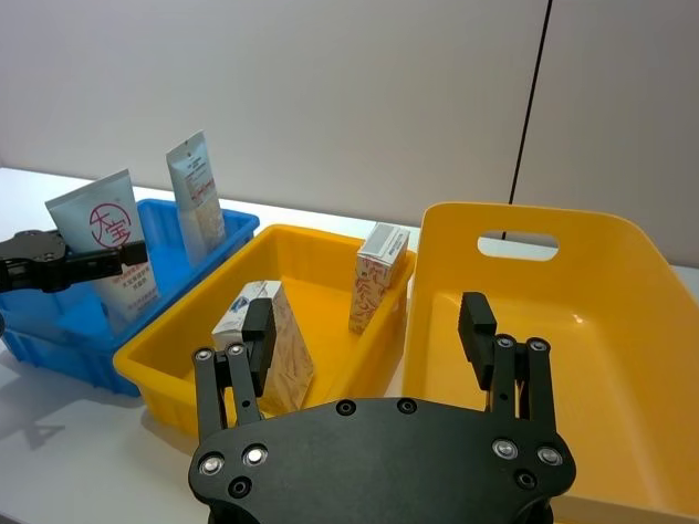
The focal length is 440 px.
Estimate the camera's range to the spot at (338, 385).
30.6 cm
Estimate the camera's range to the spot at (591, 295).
45.5 cm
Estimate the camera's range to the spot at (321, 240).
48.2 cm
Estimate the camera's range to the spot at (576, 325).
45.8 cm
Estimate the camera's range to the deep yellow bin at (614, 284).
42.3 cm
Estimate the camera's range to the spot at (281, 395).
33.8 cm
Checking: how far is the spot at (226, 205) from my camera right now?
71.7 cm
